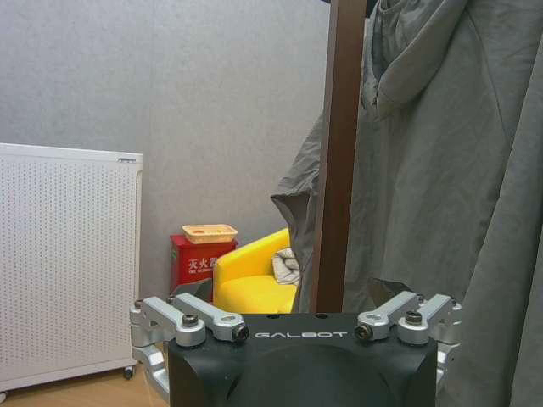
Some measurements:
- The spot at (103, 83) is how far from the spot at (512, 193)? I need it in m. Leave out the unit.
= 1.88
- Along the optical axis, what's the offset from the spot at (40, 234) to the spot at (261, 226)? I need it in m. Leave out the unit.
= 0.92
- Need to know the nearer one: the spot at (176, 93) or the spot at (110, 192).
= spot at (110, 192)
